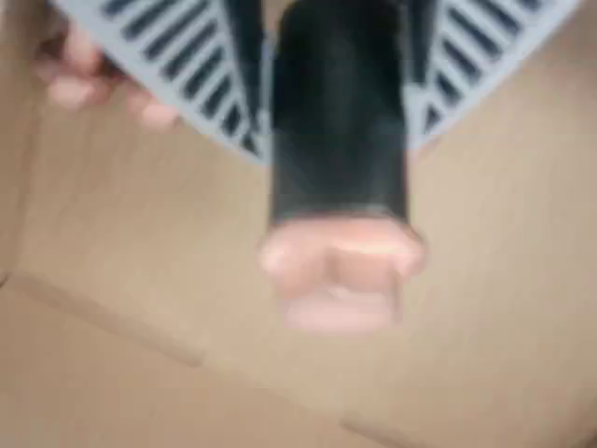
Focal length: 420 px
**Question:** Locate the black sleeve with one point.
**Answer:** (338, 122)

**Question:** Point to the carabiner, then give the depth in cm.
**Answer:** This image doesn't seem to have a carabiner in it.

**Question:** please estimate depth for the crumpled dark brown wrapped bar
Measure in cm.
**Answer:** There isn't a crumpled dark brown wrapped bar in this view.

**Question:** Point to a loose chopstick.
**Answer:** This image doesn't seem to have a loose chopstick in it.

